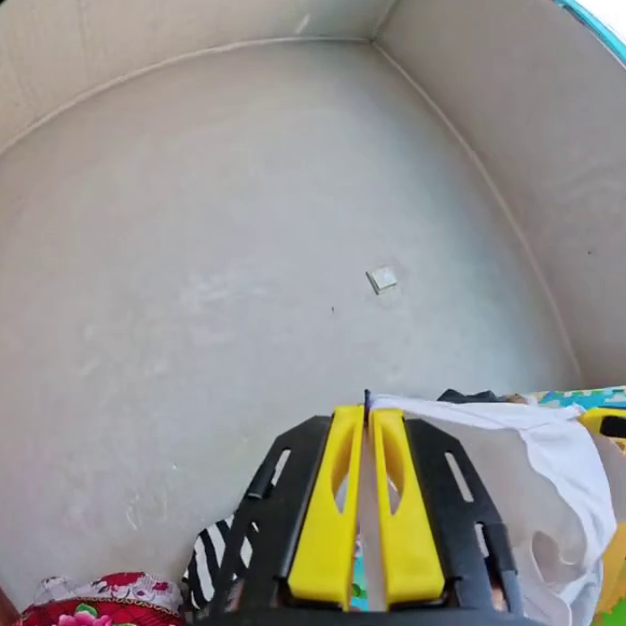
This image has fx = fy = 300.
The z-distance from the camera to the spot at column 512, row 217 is 1.7 meters.
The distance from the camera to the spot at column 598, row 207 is 1.1 meters.
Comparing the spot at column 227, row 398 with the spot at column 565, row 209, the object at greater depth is the spot at column 565, row 209.
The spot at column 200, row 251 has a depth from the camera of 1.2 meters.
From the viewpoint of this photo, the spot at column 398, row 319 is 1.3 meters away.
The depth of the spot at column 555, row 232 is 1.5 meters.
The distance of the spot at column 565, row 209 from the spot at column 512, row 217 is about 0.4 meters.
